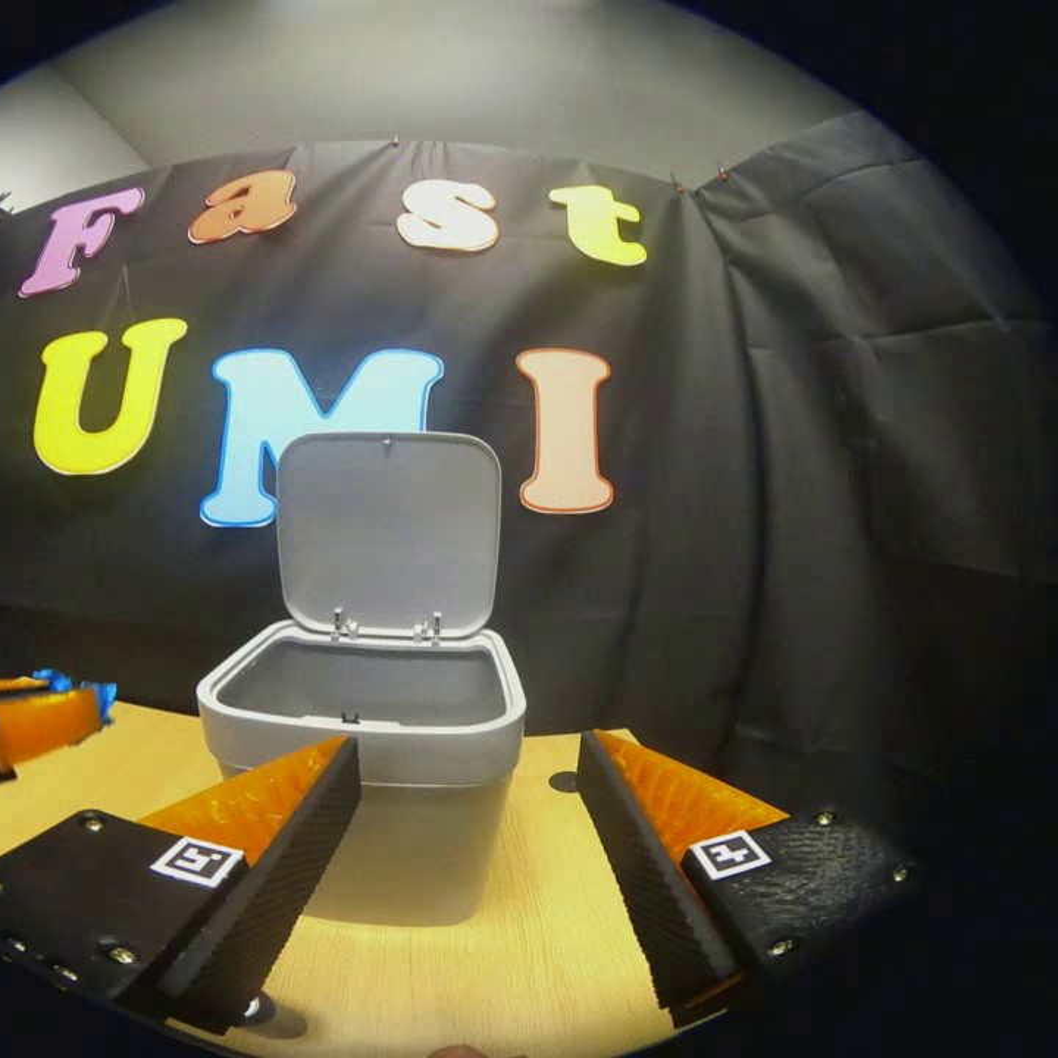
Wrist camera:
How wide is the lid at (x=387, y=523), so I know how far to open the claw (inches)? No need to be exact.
7
